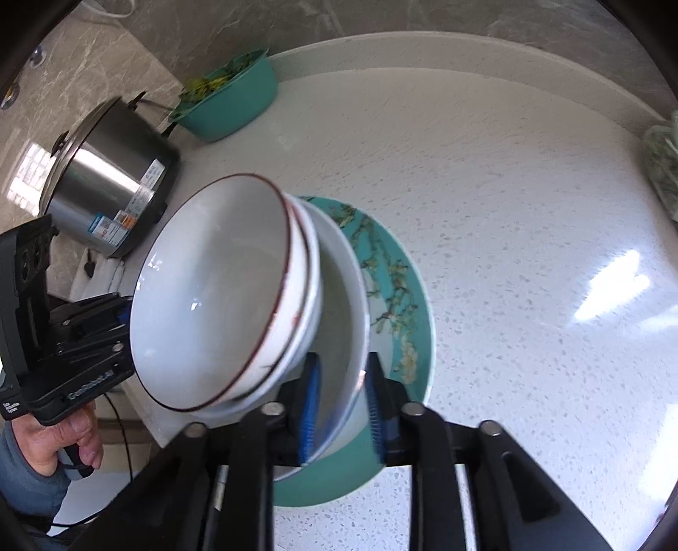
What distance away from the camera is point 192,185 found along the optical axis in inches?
13.32

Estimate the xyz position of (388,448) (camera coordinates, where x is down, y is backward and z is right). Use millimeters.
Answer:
(46, -66, 14)

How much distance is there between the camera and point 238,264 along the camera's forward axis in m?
0.143

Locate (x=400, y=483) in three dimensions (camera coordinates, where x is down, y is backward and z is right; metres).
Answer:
(0.134, -0.142, 0.042)

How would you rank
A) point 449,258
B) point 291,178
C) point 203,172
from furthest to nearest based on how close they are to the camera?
point 203,172
point 291,178
point 449,258

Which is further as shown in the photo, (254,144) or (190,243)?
(254,144)

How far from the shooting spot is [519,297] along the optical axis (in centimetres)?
15.3

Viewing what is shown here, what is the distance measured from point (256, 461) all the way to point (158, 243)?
14.0 centimetres

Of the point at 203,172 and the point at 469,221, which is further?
the point at 203,172

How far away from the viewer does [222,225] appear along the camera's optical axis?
136 mm

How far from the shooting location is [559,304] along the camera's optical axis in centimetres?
13.9

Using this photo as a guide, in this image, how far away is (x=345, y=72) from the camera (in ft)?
0.956

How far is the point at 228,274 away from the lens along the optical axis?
14.4 centimetres

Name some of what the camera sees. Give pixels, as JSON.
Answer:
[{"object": "steel rice cooker", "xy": [110, 170]}, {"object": "teal floral plate", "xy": [398, 280]}, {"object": "white plate", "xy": [343, 297]}]

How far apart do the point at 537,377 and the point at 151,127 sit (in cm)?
57.2

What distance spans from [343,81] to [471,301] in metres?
0.342

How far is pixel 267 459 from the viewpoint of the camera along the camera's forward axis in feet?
0.186

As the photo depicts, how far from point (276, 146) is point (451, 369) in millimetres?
312
